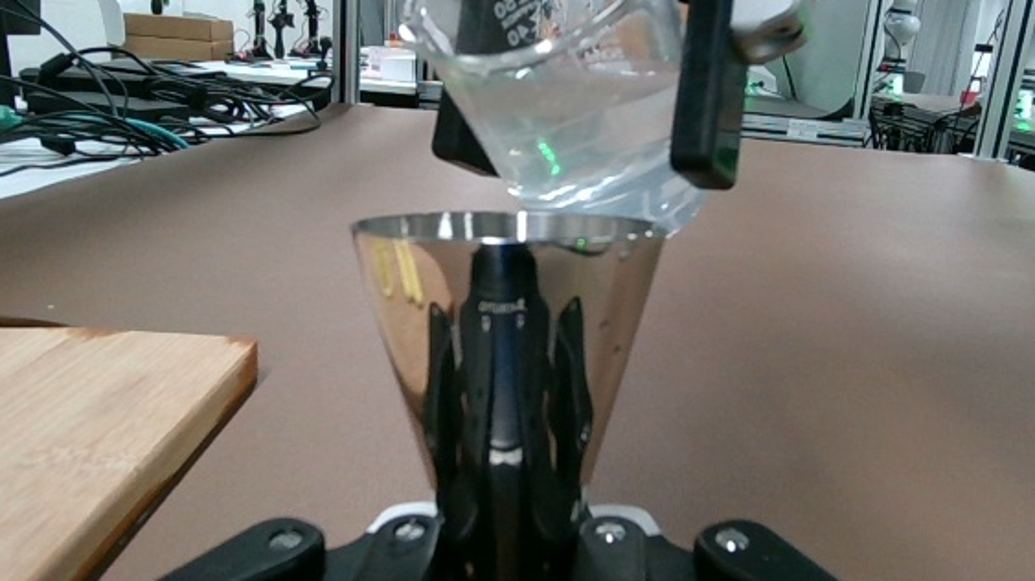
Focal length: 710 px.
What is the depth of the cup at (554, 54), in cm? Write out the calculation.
Real size ≈ 6.2 cm
Edges: (425, 60), (680, 50)
Apparent size = √((680 - 425)² + (60 - 50)²) = 255 px
Depth = focal length × real size / apparent size = 710 × 6.2 / 255 = 17.3 cm
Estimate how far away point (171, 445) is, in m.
0.233
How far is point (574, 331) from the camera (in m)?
0.106
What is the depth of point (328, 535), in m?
0.216
